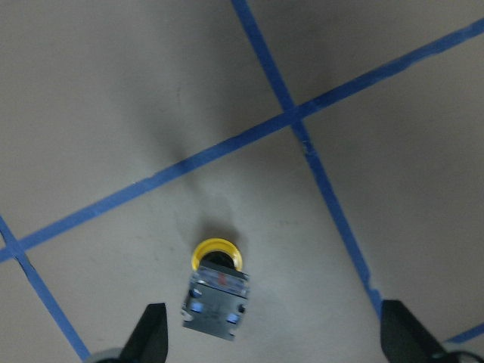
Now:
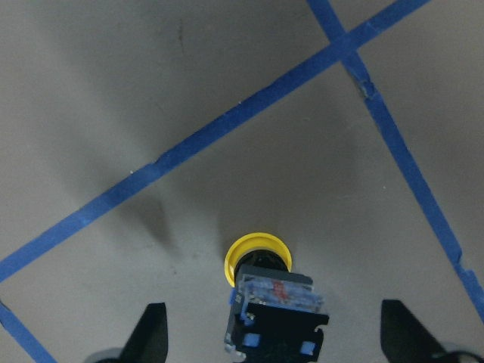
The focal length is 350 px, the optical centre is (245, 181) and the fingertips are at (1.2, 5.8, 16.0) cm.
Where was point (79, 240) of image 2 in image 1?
[90, 225]
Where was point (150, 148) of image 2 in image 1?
[148, 167]
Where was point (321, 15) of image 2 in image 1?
[279, 92]
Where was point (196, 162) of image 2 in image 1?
[180, 181]
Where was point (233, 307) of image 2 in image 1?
[189, 285]
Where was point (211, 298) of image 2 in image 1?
[182, 282]
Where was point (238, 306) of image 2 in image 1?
[192, 285]
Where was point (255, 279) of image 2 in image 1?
[206, 270]
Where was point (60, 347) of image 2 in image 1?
[69, 302]
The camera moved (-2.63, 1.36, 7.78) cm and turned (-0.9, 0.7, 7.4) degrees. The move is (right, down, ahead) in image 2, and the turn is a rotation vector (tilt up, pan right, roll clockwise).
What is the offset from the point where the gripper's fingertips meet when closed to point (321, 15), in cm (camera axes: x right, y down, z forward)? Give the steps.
In image 1: (279, 92)
Lens distortion: small
With the camera's turn undone = (279, 92) rotated by (0.9, -0.7, -7.4) degrees = (263, 83)
Shift in y = 83 − 15 = 68 px
Pixels from centre = 83 − 181 = -98 px
Depth = (focal length × move down − pixels from centre × move ahead) ÷ shift = (350 × 1.36 − (-98) × 7.78) ÷ 68 = (476 − (-762.44)) ÷ 68 = 1238.44 ÷ 68 = 18.2 cm
Right of the camera = (x − centre x) × depth ÷ focal length = (321 − 245) × 18.2 ÷ 350 = 4.0 cm
Down from the camera = (y − centre y) × depth ÷ focal length = (15 − 181) × 18.2 ÷ 350 = -8.6 cm
Offset = (right, down, depth) − fingertips = (4.0, -8.6, 18.2) − (1.2, 5.8, 16.0) = (2.8, -14.4, 2.2) cm
Is that point where the fingertips would close? no
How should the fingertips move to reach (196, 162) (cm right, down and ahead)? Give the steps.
In image 1: (180, 181)
Lens distortion: small, but the point shifts too little to triangulate reliably
Estimated depth ≈ 19.1 cm
Right of the camera = (x − centre x) × depth ÷ focal length = (196 − 245) × 19.1 ÷ 350 = -2.7 cm
Down from the camera = (y − centre y) × depth ÷ focal length = (162 − 181) × 19.1 ÷ 350 = -1.0 cm
Offset = (right, down, depth) − fingertips = (-2.7, -1.0, 19.1) − (1.2, 5.8, 16.0) = (-3.9, -6.8, 3.1) cm
Is that point where the fingertips would close? no
